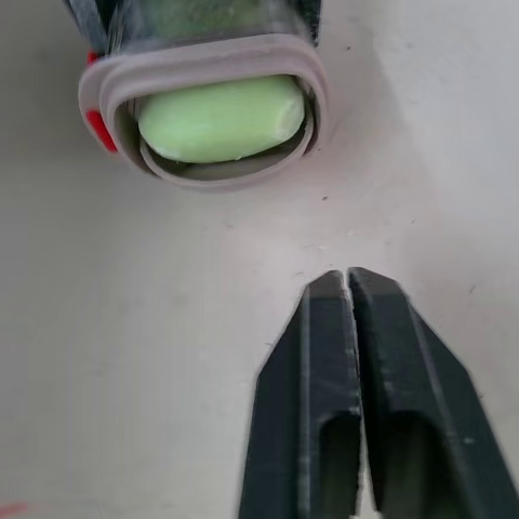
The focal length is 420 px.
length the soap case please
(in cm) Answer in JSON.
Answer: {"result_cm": 7.2}
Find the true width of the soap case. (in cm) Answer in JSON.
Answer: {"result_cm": 3.8}
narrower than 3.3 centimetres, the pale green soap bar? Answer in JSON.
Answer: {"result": true}
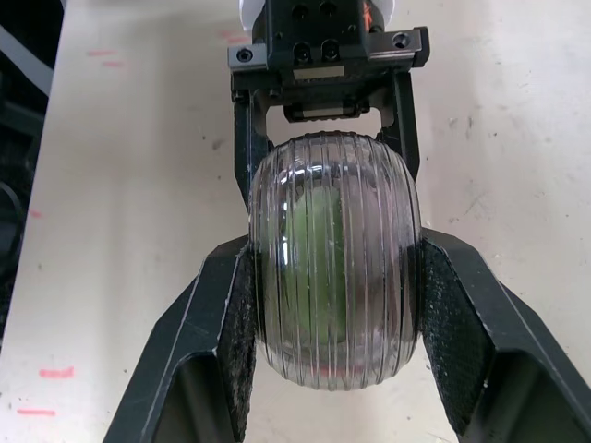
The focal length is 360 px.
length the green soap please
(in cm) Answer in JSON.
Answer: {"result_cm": 3.4}
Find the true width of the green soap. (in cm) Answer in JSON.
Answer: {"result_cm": 1.3}
